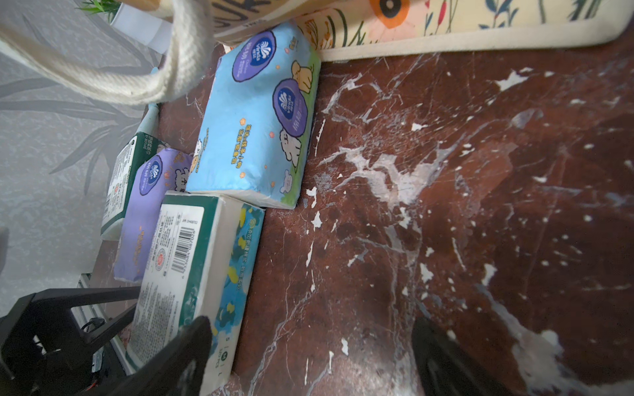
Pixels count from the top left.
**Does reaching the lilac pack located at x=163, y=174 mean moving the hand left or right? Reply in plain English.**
The lilac pack located at x=163, y=174? left.

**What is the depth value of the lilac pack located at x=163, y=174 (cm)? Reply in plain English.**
Estimated at 23.8 centimeters.

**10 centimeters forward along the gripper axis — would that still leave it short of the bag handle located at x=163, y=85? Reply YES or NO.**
NO

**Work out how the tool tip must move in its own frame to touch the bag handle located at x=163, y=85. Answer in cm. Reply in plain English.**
Shift 6.6 centimeters left, 8.6 centimeters up and 4.8 centimeters forward.

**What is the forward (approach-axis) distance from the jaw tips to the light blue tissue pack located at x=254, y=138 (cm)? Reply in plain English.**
9.6 centimeters along the approach axis.

